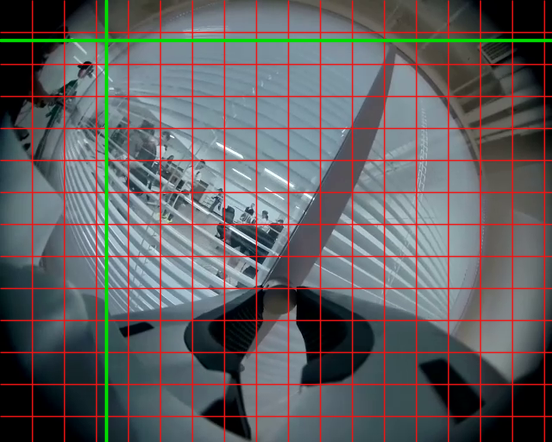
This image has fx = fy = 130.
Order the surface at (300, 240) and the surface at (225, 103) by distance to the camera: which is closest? the surface at (300, 240)
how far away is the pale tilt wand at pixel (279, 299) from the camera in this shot 0.092 metres
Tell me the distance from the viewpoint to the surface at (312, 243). 0.109 metres
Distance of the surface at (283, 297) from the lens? 0.092 metres
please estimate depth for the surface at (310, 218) 0.109 metres
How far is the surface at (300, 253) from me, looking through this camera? 0.108 metres
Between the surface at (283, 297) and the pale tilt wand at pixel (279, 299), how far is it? 0.003 metres
